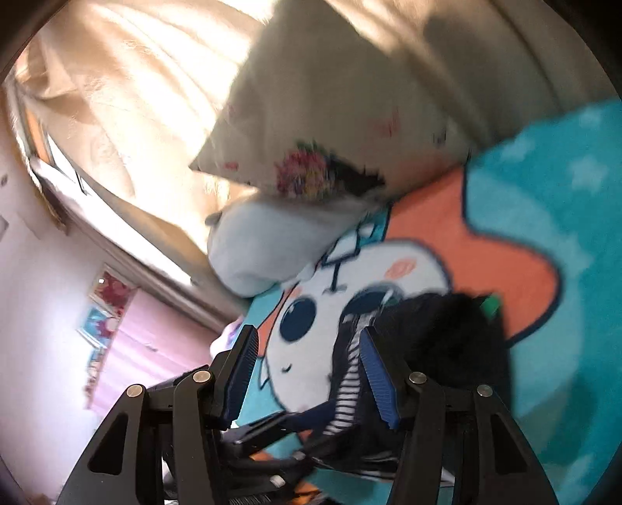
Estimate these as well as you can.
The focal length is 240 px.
Determine whether the spot at pixel (203, 99) is positioned farther from the camera than the spot at pixel (442, 92).
=> Yes
Find a pink cabinet and give the pixel.
=> (148, 342)
